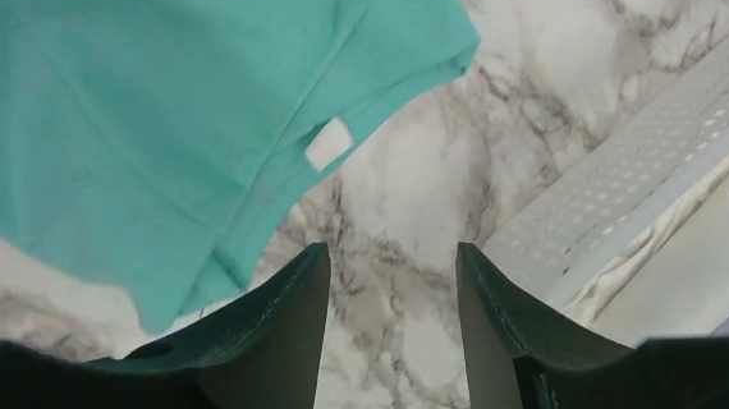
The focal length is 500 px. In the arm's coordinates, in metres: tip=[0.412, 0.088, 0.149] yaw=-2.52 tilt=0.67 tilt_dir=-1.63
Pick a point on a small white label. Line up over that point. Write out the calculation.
Small white label: at (334, 139)
Where the gripper would land: (285, 143)
Error right in the picture ≈ 0.026 m
Error up in the picture ≈ -0.001 m
Picture right, in the arm's axes = (cos(yaw), sin(yaw)) = (cos(-2.52), sin(-2.52)) = (-0.813, -0.582)
Picture up, in the arm's axes = (-sin(yaw), cos(yaw)) = (0.582, -0.813)
Move = error right × picture right + error up × picture up = 0.026 × (-0.813, -0.582) + (-0.001) × (0.582, -0.813) = (-0.022, -0.014) m
Target = tip + move = (0.412, 0.088) + (-0.022, -0.014) = (0.390, 0.074) m
Distance to move = √((-0.022)² + (-0.014)²) = 0.026 m
Lined up before moving (within 0.02 m)? 0.026 ≥ 0.02, so no
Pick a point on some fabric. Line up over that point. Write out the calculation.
Fabric: at (192, 24)
Where the gripper would land: (285, 143)
Error right in the picture ≈ -0.037 m
Error up in the picture ≈ 0.061 m
Picture right, in the arm's axes = (cos(yaw), sin(yaw)) = (cos(-2.52), sin(-2.52)) = (-0.813, -0.582)
Picture up, in the arm's axes = (-sin(yaw), cos(yaw)) = (0.582, -0.813)
Move = error right × picture right + error up × picture up = -0.037 × (-0.813, -0.582) + 0.061 × (0.582, -0.813) = (0.066, -0.028) m
Target = tip + move = (0.412, 0.088) + (0.066, -0.028) = (0.478, 0.060) m
Distance to move = √(0.066² + (-0.028)²) = 0.072 m
Lined up before moving (within 0.02 m)? 0.072 ≥ 0.02, so no
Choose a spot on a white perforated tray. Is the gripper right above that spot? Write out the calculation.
White perforated tray: at (553, 248)
Where the gripper would land: (285, 143)
Error right in the picture ≈ 0.122 m
Error up in the picture ≈ -0.058 m
Picture right, in the arm's axes = (cos(yaw), sin(yaw)) = (cos(-2.52), sin(-2.52)) = (-0.813, -0.582)
Picture up, in the arm's axes = (-sin(yaw), cos(yaw)) = (0.582, -0.813)
Move = error right × picture right + error up × picture up = 0.122 × (-0.813, -0.582) + (-0.058) × (0.582, -0.813) = (-0.133, -0.024) m
Target = tip + move = (0.412, 0.088) + (-0.133, -0.024) = (0.279, 0.064) m
Distance to move = √((-0.133)² + (-0.024)²) = 0.135 m
Lined up (within 0.02 m)? 0.135 ≥ 0.02, so no
